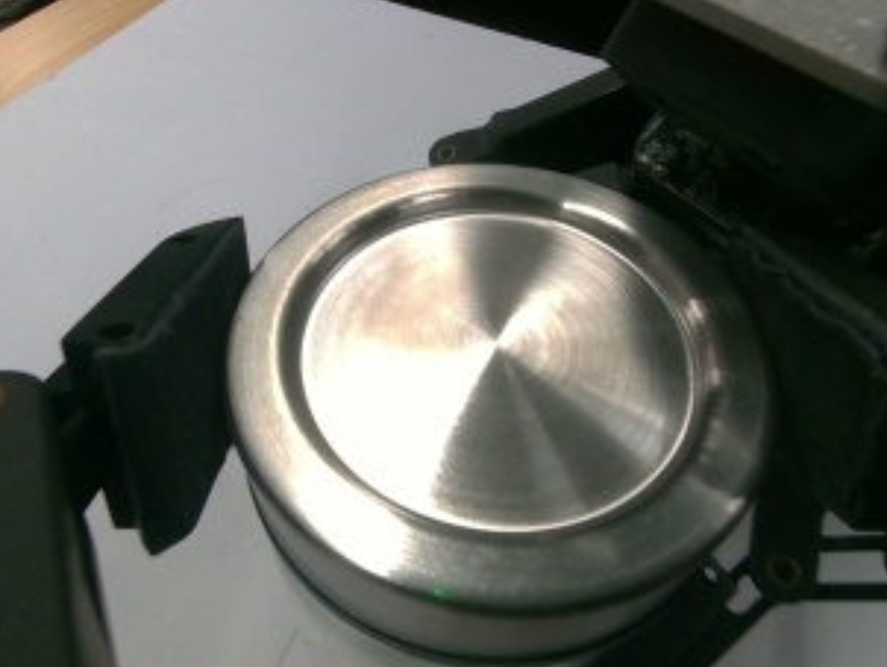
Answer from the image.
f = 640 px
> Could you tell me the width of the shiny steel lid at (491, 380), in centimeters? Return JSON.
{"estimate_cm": 7.0}
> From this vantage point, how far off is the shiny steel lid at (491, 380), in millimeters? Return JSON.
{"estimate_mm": 85}
